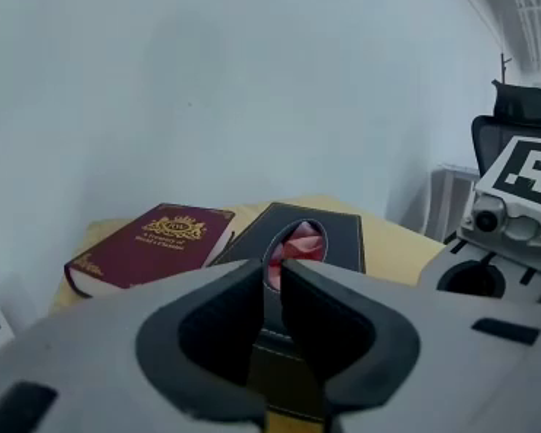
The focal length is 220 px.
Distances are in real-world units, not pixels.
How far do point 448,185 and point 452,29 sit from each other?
3.365ft

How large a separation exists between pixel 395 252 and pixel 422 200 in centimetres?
98.1

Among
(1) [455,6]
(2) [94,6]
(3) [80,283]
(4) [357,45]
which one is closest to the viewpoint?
(3) [80,283]

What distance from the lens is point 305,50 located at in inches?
20.50

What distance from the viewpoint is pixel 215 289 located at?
85mm

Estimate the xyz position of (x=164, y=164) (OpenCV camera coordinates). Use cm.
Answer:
(-25.5, -11.6, 48.5)

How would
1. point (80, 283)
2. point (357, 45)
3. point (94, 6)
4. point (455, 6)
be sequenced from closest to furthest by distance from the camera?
point (80, 283) → point (94, 6) → point (357, 45) → point (455, 6)

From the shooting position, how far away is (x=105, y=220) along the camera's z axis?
41.5 centimetres

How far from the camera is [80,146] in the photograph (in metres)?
0.382

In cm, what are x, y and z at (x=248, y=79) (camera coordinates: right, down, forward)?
(-5.8, -35.0, 49.1)

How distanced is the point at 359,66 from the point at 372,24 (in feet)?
0.689

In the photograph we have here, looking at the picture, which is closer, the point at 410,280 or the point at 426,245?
the point at 410,280

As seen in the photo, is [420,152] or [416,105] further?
[420,152]

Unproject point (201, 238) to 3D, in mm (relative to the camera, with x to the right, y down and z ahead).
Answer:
(-95, 33, 310)

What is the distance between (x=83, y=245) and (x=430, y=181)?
4.854ft

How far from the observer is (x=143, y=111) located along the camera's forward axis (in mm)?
418

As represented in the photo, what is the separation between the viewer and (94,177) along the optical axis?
0.421 m

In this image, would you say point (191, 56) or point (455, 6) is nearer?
point (191, 56)

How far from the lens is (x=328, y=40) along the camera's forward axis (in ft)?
1.761

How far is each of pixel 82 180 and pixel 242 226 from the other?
38.2cm

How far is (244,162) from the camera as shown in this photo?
0.575 metres

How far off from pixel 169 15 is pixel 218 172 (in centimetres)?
41.6

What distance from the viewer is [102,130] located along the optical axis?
392 millimetres
